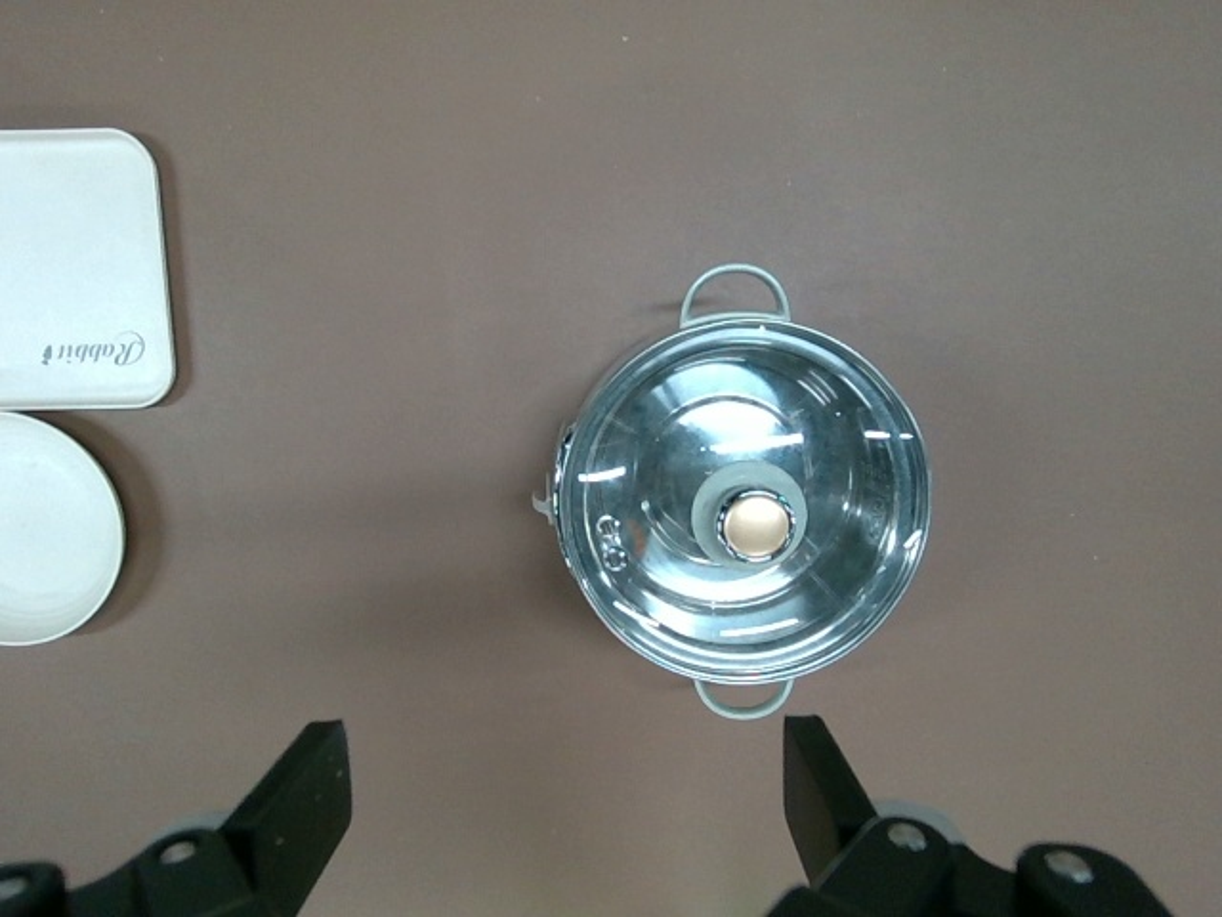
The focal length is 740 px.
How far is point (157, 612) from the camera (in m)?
0.637
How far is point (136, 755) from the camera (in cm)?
65.4
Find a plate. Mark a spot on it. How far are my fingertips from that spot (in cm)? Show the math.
Where the fingertips would meet: pixel (566, 730), depth ~ 16.4 cm
Plate: pixel (62, 514), depth ~ 62.4 cm
Forward = object depth - fingertip depth = 62.4 - 16.4 = 46.0 cm
Right of the fingertips ~ -46.1 cm
Down from the fingertips ~ -1.4 cm
Total distance = sqrt(forward**2 + right**2 + down**2) = sqrt(46.0**2 + (-46.1)**2 + (-1.4)**2) = 65.1 cm
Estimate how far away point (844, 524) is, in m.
0.535
